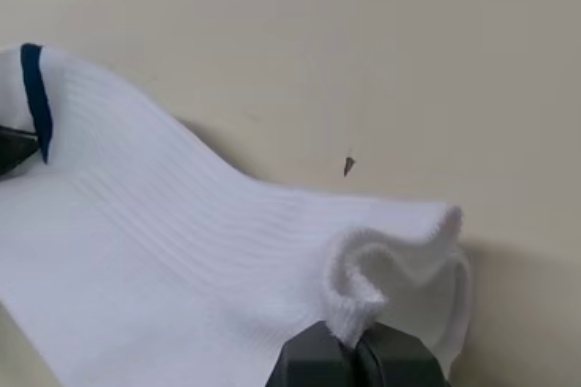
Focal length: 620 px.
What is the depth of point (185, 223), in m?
0.183
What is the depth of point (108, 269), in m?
0.195
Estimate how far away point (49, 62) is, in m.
0.217
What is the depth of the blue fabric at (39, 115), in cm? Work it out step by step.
True size ≈ 4.0 cm
Endpoints: (28, 45), (47, 157)
Size in the image = √((47 - 28)² + (157 - 45)²) = 114 px
Distance from the camera = focal length × true size / size in the image = 620 × 4.0 / 114 = 21.8 cm
